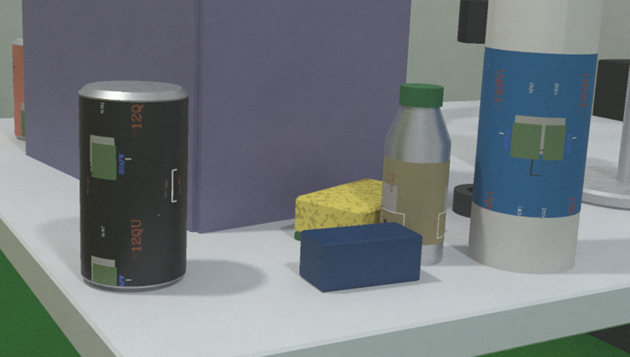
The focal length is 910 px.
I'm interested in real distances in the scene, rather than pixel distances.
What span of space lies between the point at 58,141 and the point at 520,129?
1.519ft

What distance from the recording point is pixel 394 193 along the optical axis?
0.620 metres

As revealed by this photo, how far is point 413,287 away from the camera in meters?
0.582

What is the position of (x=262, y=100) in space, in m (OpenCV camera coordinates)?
(-0.040, -0.059, 0.692)

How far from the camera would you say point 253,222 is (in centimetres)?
70.9

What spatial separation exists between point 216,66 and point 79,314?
222 millimetres

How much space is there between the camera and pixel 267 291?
22.13 inches

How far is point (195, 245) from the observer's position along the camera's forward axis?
25.66 inches

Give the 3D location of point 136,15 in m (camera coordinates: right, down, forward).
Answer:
(-0.141, -0.128, 0.716)

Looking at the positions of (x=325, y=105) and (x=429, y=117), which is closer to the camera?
(x=429, y=117)

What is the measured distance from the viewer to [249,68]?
67.8 centimetres

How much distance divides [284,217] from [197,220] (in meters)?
0.080

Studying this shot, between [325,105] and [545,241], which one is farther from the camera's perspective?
[325,105]

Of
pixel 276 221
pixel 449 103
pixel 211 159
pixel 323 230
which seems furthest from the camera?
pixel 449 103

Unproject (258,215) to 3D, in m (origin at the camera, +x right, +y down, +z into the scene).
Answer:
(-0.044, 0.029, 0.711)

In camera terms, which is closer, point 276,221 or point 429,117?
point 429,117

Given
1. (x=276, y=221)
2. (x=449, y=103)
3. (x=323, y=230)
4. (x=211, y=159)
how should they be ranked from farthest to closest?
1. (x=449, y=103)
2. (x=276, y=221)
3. (x=211, y=159)
4. (x=323, y=230)

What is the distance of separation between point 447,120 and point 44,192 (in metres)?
0.668

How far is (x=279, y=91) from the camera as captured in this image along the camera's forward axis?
0.700 metres

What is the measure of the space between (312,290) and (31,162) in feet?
1.451

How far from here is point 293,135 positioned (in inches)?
28.24

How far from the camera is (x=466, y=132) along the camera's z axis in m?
1.202

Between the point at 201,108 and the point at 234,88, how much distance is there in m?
0.031
